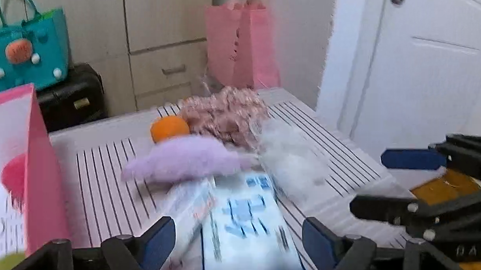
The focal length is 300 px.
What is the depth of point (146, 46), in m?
1.023
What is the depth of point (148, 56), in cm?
105.4
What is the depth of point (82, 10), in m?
0.811
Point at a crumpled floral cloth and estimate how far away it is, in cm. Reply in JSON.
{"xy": [228, 115], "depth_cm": 33.7}
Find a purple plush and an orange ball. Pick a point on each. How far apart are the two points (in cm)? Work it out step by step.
Purple plush: at (189, 159), depth ≈ 24.9 cm
Orange ball: at (169, 129), depth ≈ 32.4 cm
Difference in the image plane ≈ 4.7 cm
Depth difference = 32.4 - 24.9 = 7.5 cm
Total distance = √(difference in the image plane² + depth difference²) = √(4.7² + 7.5²) = 8.9 cm
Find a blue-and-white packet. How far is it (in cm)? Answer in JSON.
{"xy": [248, 237], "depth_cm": 24.0}
